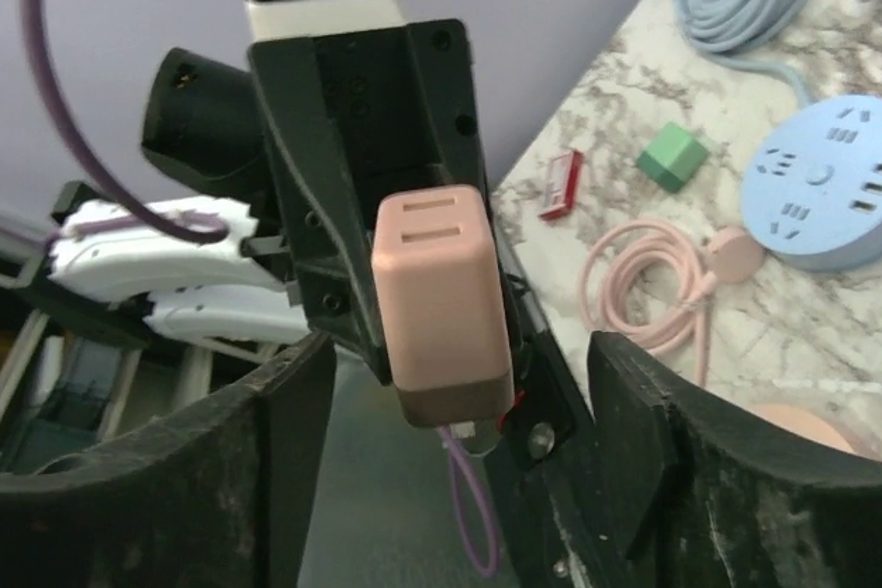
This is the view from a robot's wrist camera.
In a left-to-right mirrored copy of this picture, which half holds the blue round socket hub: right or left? Left
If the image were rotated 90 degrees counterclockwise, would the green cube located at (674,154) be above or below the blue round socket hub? Below
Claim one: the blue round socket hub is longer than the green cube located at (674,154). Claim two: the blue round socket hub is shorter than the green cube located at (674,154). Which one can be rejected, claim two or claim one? Claim two
